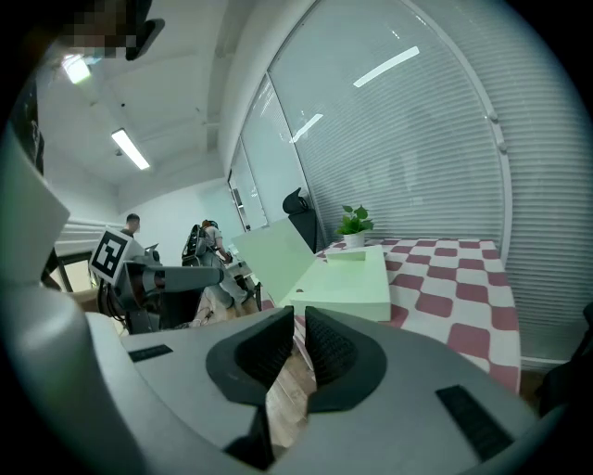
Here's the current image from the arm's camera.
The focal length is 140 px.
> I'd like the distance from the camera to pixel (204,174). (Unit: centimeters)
306.7 cm
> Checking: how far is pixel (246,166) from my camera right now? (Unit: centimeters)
192.6 cm
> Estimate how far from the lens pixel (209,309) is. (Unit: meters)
1.914 m
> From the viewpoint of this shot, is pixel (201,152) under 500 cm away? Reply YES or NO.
YES
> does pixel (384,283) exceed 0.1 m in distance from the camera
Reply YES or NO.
YES
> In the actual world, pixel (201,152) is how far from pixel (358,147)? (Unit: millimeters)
4154 mm
